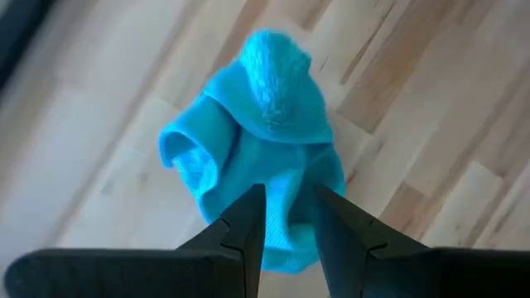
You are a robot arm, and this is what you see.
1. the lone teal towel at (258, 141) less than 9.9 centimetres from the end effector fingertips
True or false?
True
